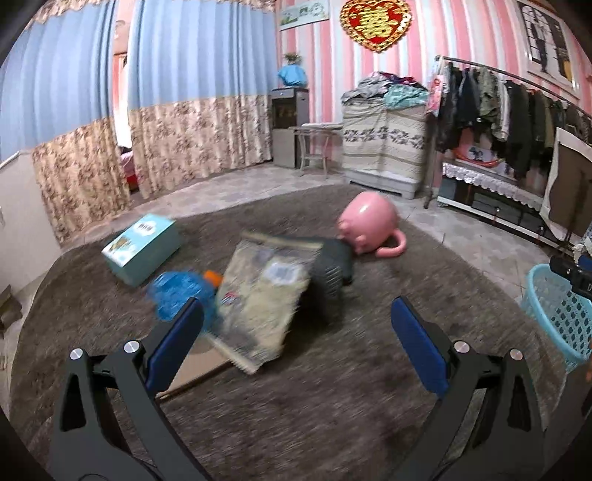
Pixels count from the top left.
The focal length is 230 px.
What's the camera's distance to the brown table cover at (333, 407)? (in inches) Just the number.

5.6

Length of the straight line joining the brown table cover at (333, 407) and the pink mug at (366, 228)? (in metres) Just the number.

0.222

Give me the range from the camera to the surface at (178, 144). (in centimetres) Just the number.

204.0

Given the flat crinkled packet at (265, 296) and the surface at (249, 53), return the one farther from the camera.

surface at (249, 53)

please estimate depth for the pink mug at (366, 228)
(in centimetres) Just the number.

29.5

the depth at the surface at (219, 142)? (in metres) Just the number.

2.388

